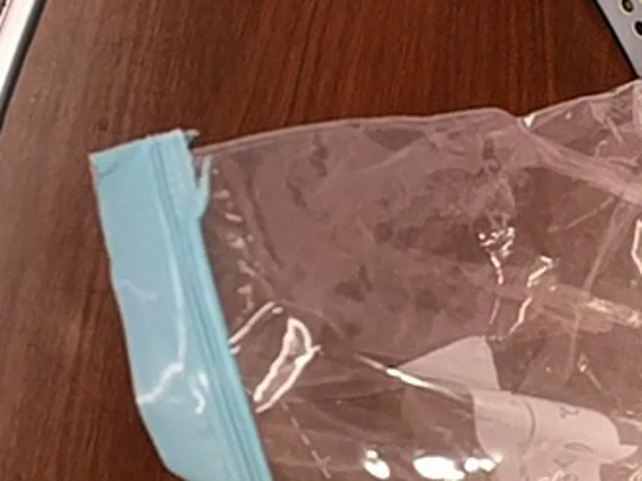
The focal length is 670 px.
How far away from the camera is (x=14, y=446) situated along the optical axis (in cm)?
23.7

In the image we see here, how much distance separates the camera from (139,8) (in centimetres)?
27.1

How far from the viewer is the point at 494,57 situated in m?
0.325

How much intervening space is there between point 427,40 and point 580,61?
0.098 metres

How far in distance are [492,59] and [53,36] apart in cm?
21.3

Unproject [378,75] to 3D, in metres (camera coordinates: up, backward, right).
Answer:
(0.076, -0.303, 0.028)

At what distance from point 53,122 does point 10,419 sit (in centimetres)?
12.4

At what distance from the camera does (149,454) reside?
0.253 meters

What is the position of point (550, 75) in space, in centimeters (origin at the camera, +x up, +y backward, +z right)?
(8.6, -33.5, 12.5)

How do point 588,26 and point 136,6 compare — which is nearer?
point 136,6

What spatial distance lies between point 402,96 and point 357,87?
23mm

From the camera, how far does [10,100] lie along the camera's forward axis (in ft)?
0.820

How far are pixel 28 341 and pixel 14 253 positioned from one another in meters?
0.036

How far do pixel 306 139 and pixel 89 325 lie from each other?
0.391 ft

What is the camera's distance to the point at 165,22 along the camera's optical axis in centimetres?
27.4

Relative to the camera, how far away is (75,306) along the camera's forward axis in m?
0.251

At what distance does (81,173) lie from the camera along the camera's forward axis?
0.841 feet

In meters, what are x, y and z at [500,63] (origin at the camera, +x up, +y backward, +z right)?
(0.089, -0.325, 0.093)

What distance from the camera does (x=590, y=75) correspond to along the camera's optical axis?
345 mm
